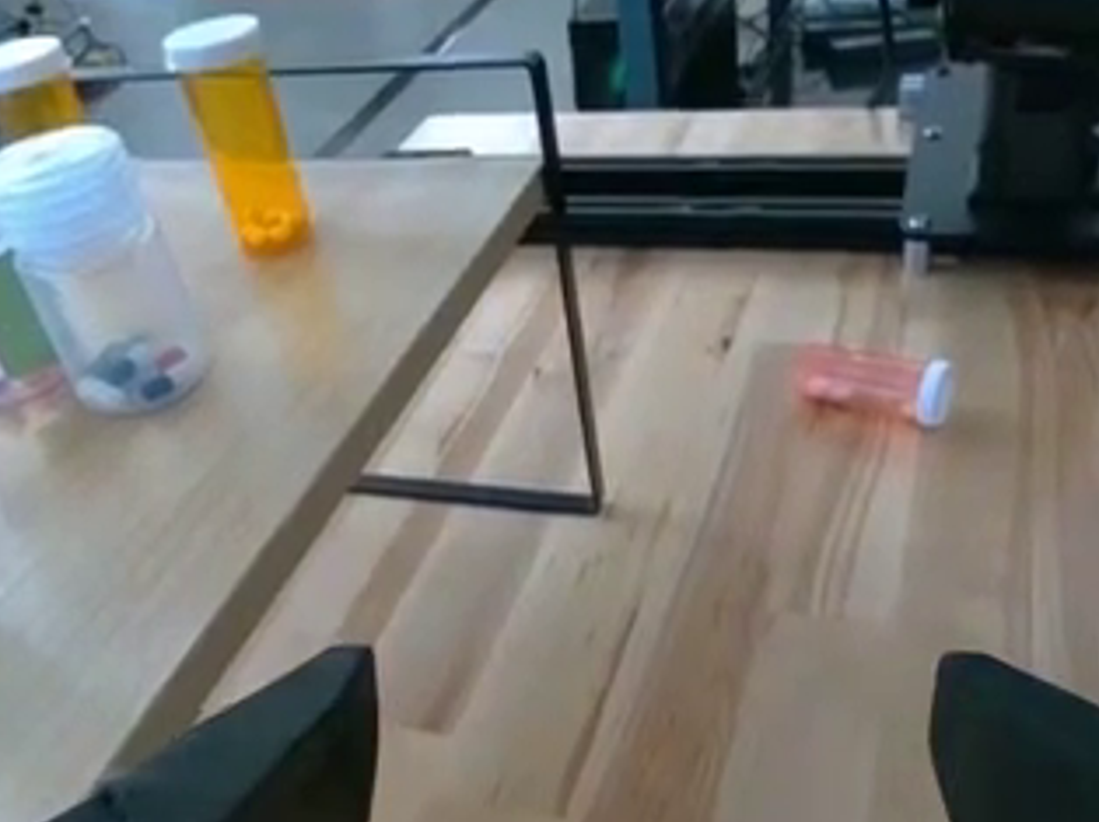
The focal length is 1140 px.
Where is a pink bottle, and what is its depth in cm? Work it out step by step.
Position in the image: (883, 383)
Endpoints: (797, 377), (950, 394)
Apparent size = √((950 − 797)² + (394 − 377)²) = 154 px
Physical size ≈ 6.6 cm
Depth = focal length × physical size / apparent size = 1140 × 6.6 / 154 = 48.9 cm
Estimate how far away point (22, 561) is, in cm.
23.9
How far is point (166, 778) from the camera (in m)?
0.076
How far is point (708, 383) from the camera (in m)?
0.510
